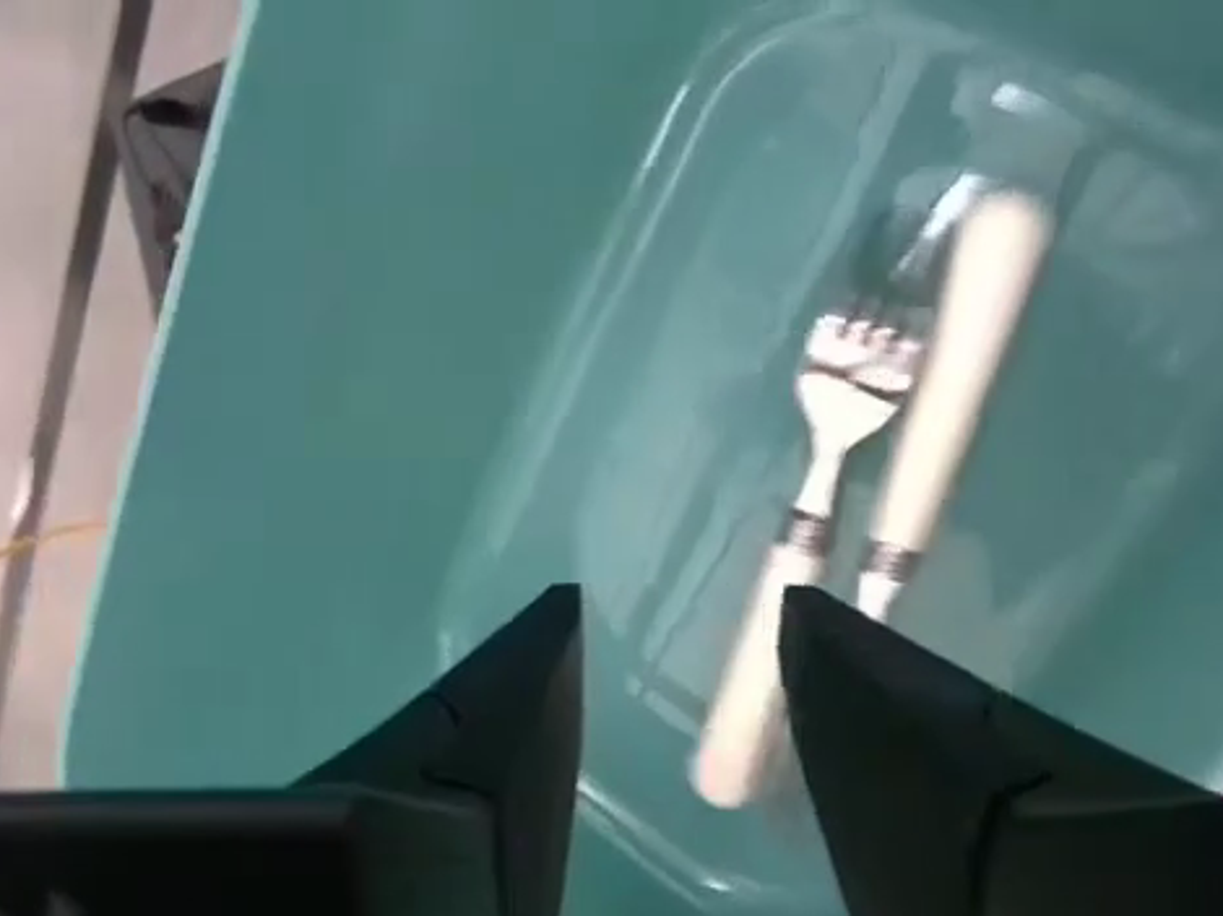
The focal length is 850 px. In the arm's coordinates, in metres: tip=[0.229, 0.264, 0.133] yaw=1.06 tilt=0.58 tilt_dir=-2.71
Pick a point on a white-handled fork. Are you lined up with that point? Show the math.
White-handled fork: at (865, 352)
Where the gripper would land: (874, 540)
Offset right in the picture ≈ -0.001 m
Offset up in the picture ≈ 0.049 m
Picture right, in the arm's axes = (cos(yaw), sin(yaw)) = (cos(1.06), sin(1.06)) = (0.489, 0.872)
Picture up, in the arm's axes = (-sin(yaw), cos(yaw)) = (-0.872, 0.489)
Move = offset right × picture right + offset up × picture up = -0.001 × (0.489, 0.872) + 0.049 × (-0.872, 0.489) = (-0.043, 0.023) m
New position = tip + move = (0.229, 0.264) + (-0.043, 0.023) = (0.186, 0.287) m
Length of the move = √((-0.043)² + 0.023²) = 0.049 m
Lined up (within 0.02 m)? 0.049 ≥ 0.02, so no
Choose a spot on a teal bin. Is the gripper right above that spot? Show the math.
Teal bin: at (539, 196)
Where the gripper would land: (874, 540)
Offset right in the picture ≈ -0.075 m
Offset up in the picture ≈ 0.090 m
Picture right, in the arm's axes = (cos(yaw), sin(yaw)) = (cos(1.06), sin(1.06)) = (0.489, 0.872)
Picture up, in the arm's axes = (-sin(yaw), cos(yaw)) = (-0.872, 0.489)
Move = offset right × picture right + offset up × picture up = -0.075 × (0.489, 0.872) + 0.090 × (-0.872, 0.489) = (-0.115, -0.021) m
New position = tip + move = (0.229, 0.264) + (-0.115, -0.021) = (0.114, 0.243) m
Length of the move = √((-0.115)² + (-0.021)²) = 0.117 m
Lined up (within 0.02 m)? 0.117 ≥ 0.02, so no
